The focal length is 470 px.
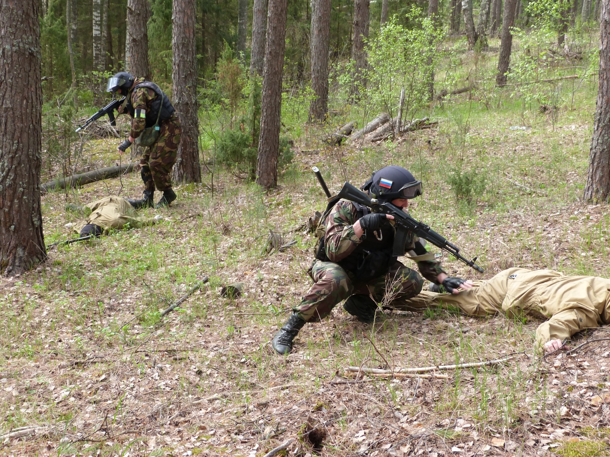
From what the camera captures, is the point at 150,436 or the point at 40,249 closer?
the point at 150,436

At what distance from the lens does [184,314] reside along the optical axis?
4.78m

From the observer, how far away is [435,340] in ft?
12.5

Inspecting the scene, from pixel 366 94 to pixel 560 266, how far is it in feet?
26.8

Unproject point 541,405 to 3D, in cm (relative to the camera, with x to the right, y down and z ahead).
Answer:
(135, 101, 266)

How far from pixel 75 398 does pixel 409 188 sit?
3.05 metres

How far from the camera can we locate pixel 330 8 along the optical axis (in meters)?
12.1

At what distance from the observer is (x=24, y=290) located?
5186 mm

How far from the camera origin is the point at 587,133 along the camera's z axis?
9863 mm

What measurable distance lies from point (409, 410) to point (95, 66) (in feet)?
57.8

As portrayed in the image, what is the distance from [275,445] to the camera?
2.73 meters

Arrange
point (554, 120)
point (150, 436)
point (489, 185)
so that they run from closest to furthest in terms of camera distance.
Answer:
point (150, 436) < point (489, 185) < point (554, 120)

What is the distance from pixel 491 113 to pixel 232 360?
37.4 ft

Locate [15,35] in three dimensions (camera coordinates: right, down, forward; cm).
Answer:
(-316, -210, 511)

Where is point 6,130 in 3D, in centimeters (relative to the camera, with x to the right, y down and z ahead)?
(-332, -109, 522)

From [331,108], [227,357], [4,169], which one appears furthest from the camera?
[331,108]

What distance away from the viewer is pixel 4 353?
407 cm

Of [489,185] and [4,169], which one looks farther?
[489,185]

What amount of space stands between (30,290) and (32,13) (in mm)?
3080

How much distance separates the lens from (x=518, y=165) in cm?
863

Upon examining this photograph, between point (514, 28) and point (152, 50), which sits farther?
point (152, 50)

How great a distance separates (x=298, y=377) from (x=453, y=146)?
7.77 metres

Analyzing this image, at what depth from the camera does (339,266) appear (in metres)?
4.06
